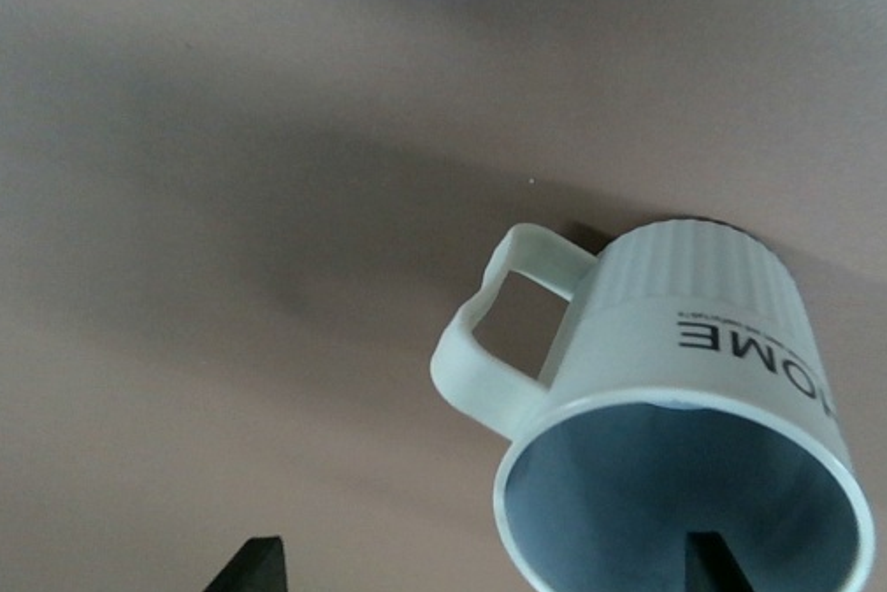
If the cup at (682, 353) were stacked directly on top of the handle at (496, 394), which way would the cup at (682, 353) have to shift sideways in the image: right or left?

left

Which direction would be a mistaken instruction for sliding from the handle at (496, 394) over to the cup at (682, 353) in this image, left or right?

left

